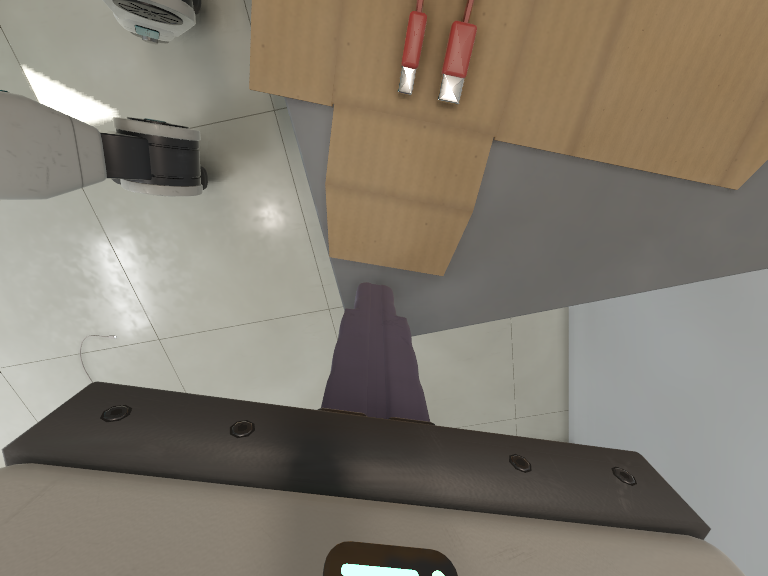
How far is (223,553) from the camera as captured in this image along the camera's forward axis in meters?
0.045

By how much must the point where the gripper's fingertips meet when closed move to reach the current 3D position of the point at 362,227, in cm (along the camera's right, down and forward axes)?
(-0.7, -4.7, 0.2)

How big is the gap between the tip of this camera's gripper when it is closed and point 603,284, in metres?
0.161

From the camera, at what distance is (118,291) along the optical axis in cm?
107.7

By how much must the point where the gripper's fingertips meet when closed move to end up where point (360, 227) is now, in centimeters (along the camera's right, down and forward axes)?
(-0.8, -4.7, 0.2)

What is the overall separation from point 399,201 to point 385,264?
1.63 inches

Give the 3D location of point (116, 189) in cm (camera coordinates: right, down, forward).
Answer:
(-77.4, -28.5, 96.0)

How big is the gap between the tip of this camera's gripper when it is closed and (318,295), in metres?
0.912

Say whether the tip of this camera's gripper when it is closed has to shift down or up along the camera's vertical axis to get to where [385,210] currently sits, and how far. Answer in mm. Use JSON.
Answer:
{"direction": "up", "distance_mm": 57}

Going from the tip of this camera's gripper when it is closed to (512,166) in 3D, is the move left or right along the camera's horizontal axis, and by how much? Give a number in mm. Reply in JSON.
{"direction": "right", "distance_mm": 85}

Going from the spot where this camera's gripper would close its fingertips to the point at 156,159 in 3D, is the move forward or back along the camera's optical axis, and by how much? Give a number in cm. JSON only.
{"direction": "forward", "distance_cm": 31.1}

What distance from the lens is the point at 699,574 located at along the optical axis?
0.178ft

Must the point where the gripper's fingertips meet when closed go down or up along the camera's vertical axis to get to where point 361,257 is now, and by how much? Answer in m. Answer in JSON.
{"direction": "up", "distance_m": 0.029}

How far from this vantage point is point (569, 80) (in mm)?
183

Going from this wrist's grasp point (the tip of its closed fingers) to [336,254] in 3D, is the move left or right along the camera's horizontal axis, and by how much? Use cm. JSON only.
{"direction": "left", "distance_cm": 2.4}

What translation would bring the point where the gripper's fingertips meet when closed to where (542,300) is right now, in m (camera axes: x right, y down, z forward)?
(0.119, 0.000, 0.026)

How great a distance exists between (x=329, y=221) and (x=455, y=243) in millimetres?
82

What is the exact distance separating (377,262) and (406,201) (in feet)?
0.142

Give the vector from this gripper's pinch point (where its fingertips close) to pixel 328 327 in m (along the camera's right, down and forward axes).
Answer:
(-0.184, 0.127, 0.932)

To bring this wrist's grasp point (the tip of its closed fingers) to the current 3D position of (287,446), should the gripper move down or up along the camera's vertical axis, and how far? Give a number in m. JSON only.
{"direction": "down", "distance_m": 0.022}
